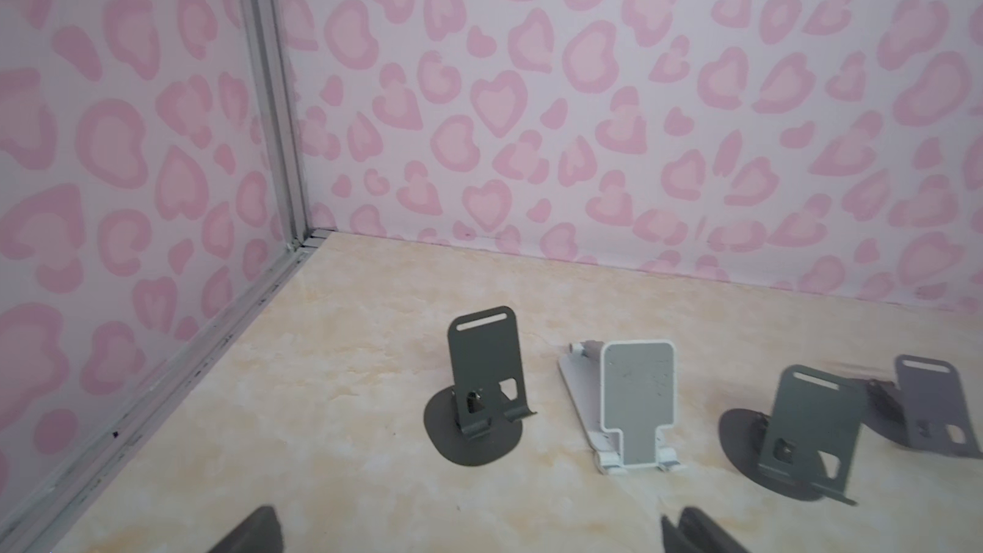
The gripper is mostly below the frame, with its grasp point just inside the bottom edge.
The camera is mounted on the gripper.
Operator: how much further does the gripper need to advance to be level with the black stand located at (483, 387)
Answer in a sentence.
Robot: The remaining forward travel before the fingers are even with the black stand located at (483, 387) is 0.186 metres.
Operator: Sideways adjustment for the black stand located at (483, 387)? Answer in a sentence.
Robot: The TCP must translate sideways to align with the black stand located at (483, 387), by 0.011 metres right.
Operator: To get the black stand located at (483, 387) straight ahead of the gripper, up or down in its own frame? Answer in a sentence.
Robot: In the end effector's frame, pointing straight at the black stand located at (483, 387) requires the gripper to move down.
